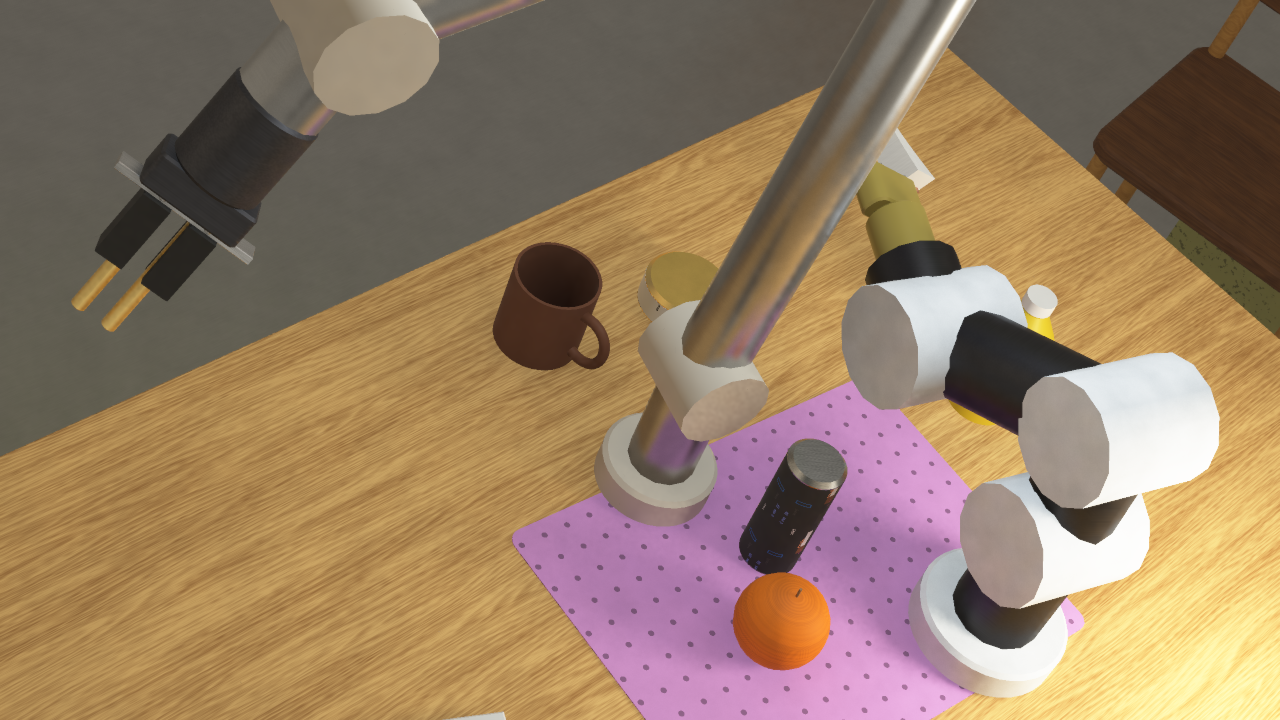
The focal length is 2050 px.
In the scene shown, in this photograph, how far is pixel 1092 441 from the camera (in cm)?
154.5

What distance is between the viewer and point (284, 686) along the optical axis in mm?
1566

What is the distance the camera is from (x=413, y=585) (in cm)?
166.1

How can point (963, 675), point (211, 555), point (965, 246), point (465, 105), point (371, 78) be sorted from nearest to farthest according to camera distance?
point (371, 78)
point (211, 555)
point (963, 675)
point (965, 246)
point (465, 105)

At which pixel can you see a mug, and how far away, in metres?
(544, 324), 1.806 metres

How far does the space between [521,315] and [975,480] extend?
459 millimetres

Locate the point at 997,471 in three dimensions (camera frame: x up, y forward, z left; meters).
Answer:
(-0.105, 1.934, -0.338)

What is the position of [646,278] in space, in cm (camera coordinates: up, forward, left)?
(7.6, 192.2, -0.6)

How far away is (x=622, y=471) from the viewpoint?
69.06 inches

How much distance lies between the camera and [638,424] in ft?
5.76

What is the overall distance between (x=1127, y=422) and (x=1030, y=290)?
1.183ft

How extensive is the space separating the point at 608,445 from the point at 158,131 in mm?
1688

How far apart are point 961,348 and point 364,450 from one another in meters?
0.51

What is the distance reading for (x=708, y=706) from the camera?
1.67 metres

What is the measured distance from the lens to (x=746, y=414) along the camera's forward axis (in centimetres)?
169.1

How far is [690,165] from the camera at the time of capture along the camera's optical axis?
209.3 centimetres

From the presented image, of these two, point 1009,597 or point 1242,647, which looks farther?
point 1242,647

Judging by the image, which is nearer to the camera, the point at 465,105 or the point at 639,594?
the point at 639,594
